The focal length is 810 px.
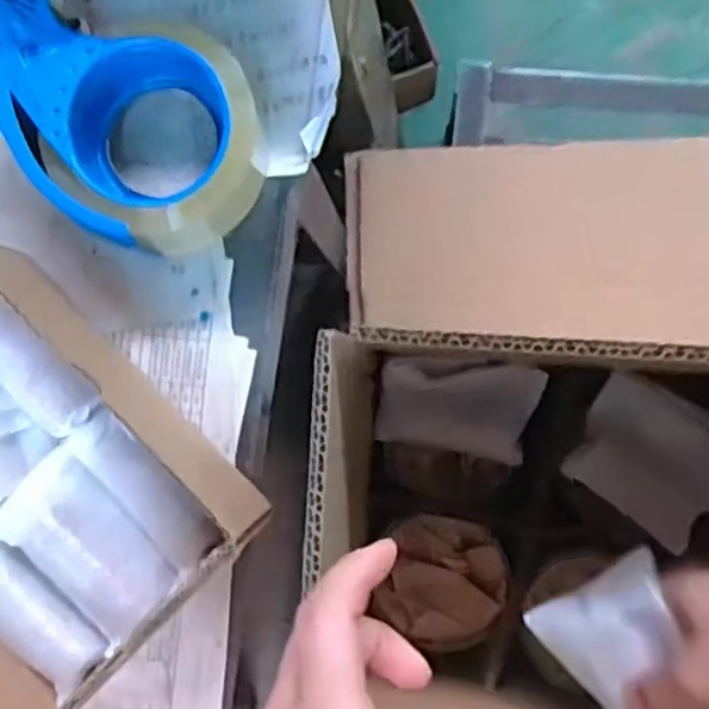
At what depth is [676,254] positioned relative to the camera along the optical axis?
2.104 ft

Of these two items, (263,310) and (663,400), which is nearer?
(263,310)

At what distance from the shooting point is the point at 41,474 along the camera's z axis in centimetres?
40.2

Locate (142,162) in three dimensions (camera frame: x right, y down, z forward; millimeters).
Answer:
(-113, -102, 430)

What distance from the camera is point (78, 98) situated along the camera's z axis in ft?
1.250

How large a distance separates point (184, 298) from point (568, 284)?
343 millimetres

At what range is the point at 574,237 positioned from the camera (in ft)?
2.133

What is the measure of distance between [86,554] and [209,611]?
0.072m

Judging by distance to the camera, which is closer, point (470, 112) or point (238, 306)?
point (238, 306)

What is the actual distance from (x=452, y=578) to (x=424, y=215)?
0.923ft

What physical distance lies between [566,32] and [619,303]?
69.7 centimetres

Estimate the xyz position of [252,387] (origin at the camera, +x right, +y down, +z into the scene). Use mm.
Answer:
(-54, 18, 428)

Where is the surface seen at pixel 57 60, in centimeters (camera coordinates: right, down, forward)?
(-14.1, -13.9, 38.0)

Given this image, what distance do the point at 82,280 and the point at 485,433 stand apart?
0.867ft

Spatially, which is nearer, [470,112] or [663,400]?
[663,400]

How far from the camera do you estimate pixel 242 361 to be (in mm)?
429

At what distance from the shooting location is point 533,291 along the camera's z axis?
0.655m

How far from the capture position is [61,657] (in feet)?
1.309

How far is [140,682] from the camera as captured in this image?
1.394 ft

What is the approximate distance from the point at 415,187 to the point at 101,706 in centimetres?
43.0

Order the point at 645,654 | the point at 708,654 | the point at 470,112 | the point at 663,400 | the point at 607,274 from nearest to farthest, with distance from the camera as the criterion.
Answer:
the point at 708,654
the point at 645,654
the point at 663,400
the point at 607,274
the point at 470,112

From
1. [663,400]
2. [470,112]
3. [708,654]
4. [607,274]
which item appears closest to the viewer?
[708,654]

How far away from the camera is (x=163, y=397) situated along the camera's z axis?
42.7cm
